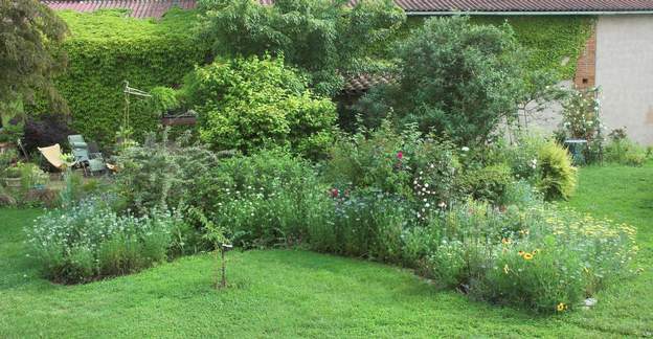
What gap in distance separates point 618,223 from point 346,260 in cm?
449

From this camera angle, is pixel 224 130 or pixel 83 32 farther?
pixel 83 32

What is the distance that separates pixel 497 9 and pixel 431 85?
7582 millimetres

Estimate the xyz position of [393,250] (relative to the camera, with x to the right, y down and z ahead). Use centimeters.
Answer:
(78, 94, 741)

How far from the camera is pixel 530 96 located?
13727 millimetres

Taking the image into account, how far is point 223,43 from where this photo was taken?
1329 centimetres

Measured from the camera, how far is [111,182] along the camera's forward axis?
951 cm

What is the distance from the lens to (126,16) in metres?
19.1

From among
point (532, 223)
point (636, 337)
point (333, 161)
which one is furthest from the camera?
point (333, 161)

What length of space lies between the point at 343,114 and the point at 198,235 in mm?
7039

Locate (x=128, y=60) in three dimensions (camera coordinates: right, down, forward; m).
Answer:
(-5.30, -2.92, 17.02)

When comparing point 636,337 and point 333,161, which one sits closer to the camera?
point 636,337

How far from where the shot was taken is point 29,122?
53.2ft

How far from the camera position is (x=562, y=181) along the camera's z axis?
453 inches

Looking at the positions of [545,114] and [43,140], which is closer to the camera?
[43,140]

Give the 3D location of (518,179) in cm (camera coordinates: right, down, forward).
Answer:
(333, 17, 1105)

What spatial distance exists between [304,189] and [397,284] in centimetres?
247

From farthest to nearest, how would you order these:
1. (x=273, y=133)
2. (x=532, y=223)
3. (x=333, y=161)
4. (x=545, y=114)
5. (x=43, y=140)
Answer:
(x=545, y=114), (x=43, y=140), (x=273, y=133), (x=333, y=161), (x=532, y=223)

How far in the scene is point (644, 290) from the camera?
643 centimetres

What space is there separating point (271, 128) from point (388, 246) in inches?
171

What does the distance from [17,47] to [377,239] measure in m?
6.70

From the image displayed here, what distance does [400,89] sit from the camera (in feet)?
43.1

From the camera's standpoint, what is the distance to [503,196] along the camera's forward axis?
31.5ft
